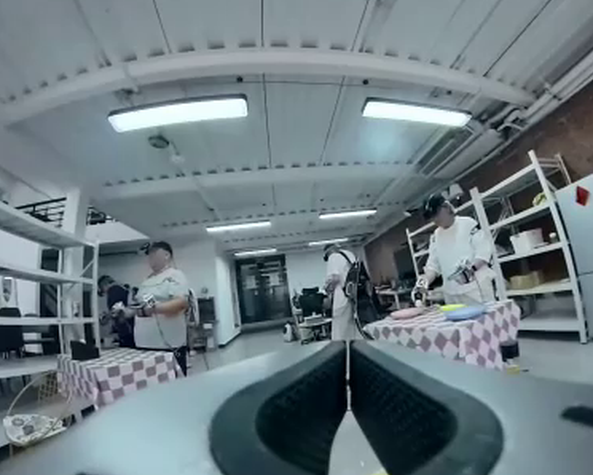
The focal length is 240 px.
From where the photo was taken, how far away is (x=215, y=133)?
2726 mm

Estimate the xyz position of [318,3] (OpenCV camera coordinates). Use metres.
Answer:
(0.076, -1.686, 1.297)

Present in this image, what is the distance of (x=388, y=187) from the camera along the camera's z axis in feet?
14.544

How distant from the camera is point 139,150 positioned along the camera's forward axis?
2.829 m

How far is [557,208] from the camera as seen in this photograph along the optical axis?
1.572 meters

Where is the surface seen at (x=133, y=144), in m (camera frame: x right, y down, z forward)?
(-2.067, -1.099, 2.678)

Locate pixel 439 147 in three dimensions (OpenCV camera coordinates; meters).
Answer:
(1.973, -1.269, 2.839)

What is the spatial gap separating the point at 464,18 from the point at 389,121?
153.1 centimetres

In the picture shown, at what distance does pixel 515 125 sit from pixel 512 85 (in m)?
0.513

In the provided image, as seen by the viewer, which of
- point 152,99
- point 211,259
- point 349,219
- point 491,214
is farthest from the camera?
point 211,259

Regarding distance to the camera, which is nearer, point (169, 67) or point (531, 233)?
point (169, 67)

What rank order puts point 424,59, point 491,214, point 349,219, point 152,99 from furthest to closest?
point 349,219, point 491,214, point 152,99, point 424,59

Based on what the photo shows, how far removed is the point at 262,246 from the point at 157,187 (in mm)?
2726

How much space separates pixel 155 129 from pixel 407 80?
9.031 ft

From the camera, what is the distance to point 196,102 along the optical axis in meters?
1.735

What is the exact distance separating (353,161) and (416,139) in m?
1.063

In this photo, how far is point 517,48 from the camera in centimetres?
135.5

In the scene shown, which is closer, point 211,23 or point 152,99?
point 211,23

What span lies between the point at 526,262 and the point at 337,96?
3385mm

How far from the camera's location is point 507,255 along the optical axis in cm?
238.4

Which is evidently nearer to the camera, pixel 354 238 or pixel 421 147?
pixel 421 147

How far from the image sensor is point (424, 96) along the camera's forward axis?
2.228m

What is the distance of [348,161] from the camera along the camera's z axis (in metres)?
3.635
